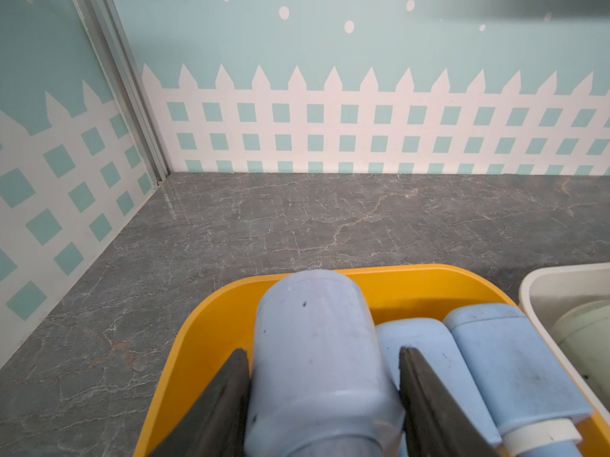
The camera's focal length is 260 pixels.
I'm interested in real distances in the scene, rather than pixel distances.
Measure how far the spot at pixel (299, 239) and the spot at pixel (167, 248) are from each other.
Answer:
About 0.165 m
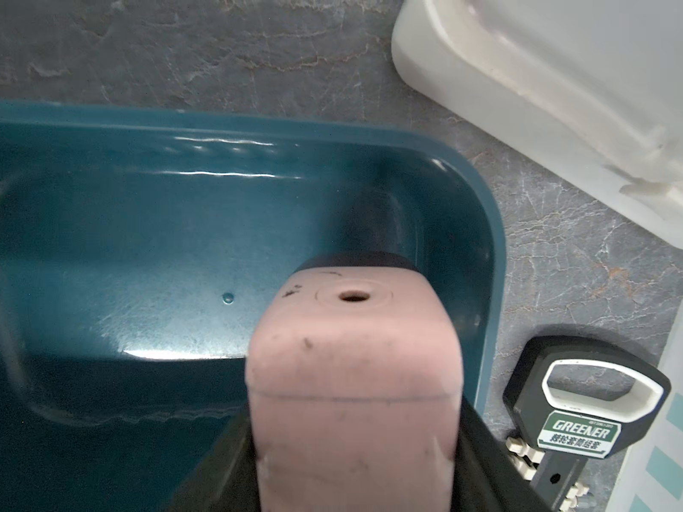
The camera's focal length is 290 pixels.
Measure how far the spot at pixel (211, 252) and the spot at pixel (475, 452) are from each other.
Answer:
About 0.143 m
